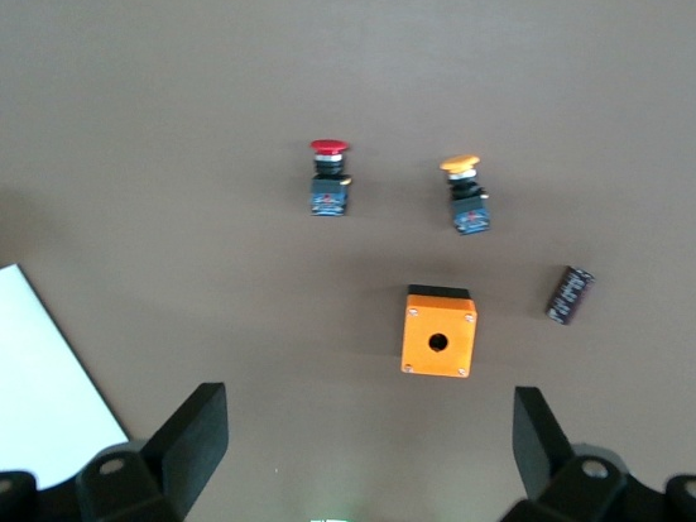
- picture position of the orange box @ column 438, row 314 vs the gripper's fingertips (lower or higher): Higher.
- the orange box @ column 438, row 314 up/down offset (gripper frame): Down: 7.8 cm.
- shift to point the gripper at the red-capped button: Left: 7.2 cm, up: 9.6 cm.
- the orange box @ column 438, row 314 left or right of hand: Right.
